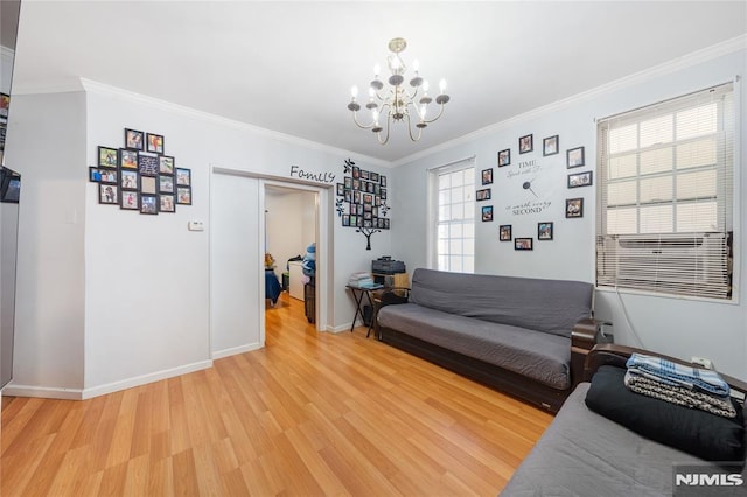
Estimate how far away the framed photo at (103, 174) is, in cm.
233.8
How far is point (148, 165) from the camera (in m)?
2.531
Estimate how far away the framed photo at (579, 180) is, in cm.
254.1
